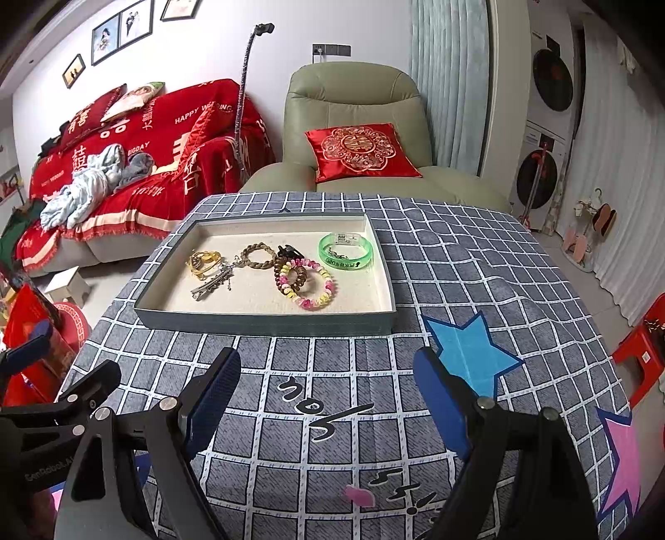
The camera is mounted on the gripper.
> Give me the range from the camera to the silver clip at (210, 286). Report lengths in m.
0.301
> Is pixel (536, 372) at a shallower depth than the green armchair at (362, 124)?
Yes.
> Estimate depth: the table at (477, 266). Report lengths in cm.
33.1
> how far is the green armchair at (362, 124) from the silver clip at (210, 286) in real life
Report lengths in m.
1.147
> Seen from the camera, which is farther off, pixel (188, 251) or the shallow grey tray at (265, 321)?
pixel (188, 251)
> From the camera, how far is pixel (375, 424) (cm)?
18.4
